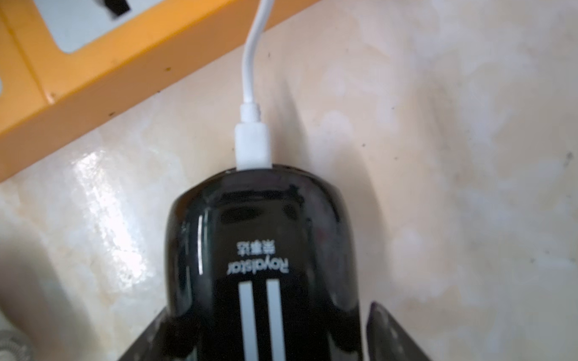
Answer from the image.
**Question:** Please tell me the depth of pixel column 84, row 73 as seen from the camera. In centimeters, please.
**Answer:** Estimated at 6.5 cm.

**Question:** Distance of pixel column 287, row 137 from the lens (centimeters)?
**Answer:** Somewhere near 10.2 cm.

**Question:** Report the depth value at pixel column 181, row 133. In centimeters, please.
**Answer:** 9.8 cm or so.

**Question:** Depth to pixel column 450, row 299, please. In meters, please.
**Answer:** 0.115 m.

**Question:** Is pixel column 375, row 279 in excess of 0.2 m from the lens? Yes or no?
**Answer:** No.

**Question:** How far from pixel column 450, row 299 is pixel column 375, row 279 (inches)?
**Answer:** It's about 1.2 in.

